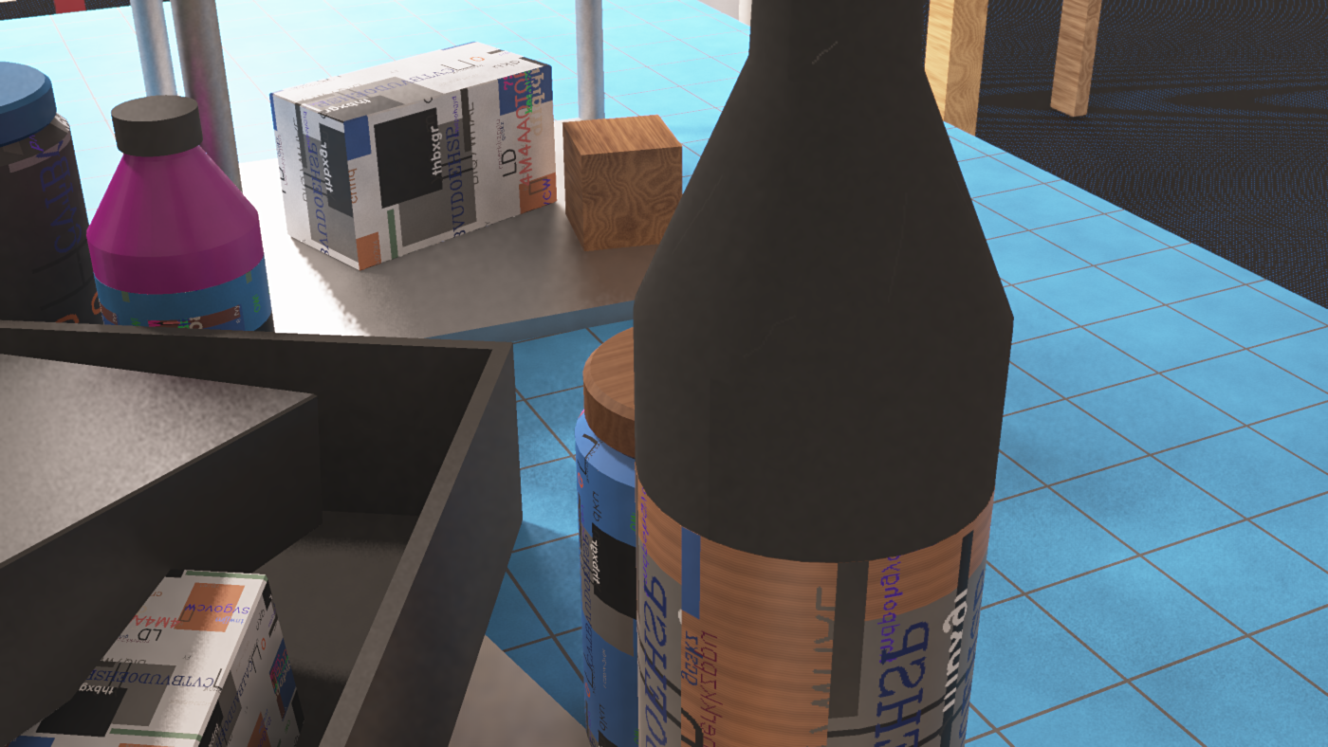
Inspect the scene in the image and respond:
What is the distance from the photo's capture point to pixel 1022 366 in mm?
680

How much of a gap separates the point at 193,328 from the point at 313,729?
0.166m

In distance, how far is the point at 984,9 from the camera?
2.539m

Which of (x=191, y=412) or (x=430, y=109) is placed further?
(x=430, y=109)

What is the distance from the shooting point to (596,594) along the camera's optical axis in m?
0.419

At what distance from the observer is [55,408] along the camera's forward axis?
0.441m

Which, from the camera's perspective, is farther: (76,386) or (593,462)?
(76,386)

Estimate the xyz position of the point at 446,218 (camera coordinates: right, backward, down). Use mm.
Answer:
(-112, -777, -80)

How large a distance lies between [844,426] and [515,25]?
0.966 metres

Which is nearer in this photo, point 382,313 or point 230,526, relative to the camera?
point 230,526

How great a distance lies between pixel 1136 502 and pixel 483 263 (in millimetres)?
341

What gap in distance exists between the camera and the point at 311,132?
73.6 centimetres

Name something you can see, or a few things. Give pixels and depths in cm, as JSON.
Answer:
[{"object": "cube", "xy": [620, 180], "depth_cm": 75.6}]

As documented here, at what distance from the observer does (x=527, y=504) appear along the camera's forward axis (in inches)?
22.87

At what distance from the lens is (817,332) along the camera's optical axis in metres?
0.270

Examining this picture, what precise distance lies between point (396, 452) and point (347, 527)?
0.113ft

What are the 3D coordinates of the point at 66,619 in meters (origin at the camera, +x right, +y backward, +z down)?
(-0.142, -0.359, 0.058)

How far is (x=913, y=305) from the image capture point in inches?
10.73
